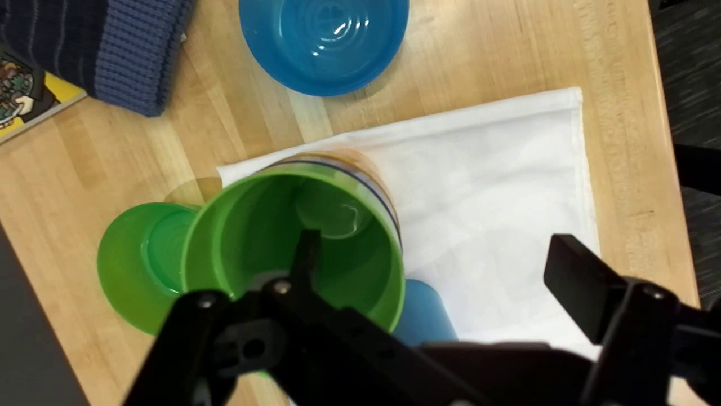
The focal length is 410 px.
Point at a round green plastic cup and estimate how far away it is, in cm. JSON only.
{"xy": [143, 237], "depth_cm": 38.5}
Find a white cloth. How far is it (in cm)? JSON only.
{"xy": [481, 165], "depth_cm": 34.8}
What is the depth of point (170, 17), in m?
0.32
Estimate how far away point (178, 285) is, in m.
0.39
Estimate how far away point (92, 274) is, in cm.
40.7
